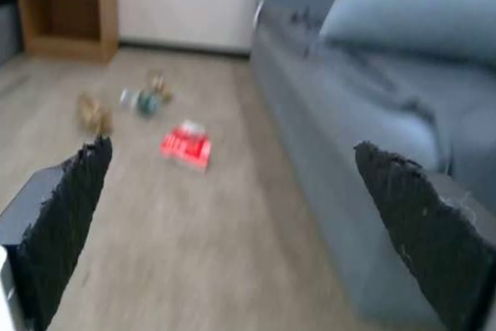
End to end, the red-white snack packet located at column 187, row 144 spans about 15.2cm.
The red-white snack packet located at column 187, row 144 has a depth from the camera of 93.0cm.
